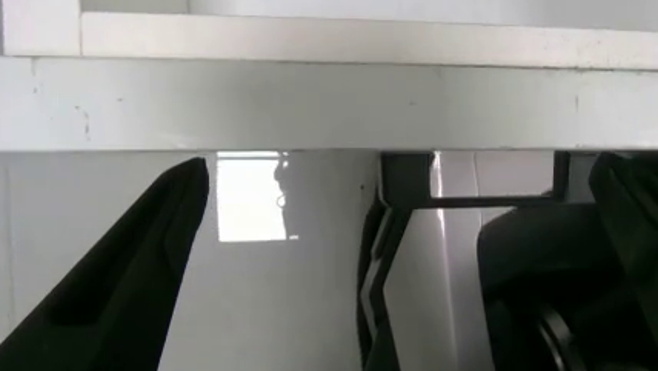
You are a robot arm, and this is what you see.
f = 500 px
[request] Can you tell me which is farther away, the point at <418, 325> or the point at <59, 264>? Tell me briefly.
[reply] The point at <59, 264>, it's more distant.
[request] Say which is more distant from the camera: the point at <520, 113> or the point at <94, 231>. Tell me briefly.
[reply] It's the point at <94, 231>.
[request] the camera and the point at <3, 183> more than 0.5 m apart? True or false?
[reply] True
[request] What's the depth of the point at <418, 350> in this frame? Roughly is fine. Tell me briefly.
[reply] I'd estimate 0.44 m.
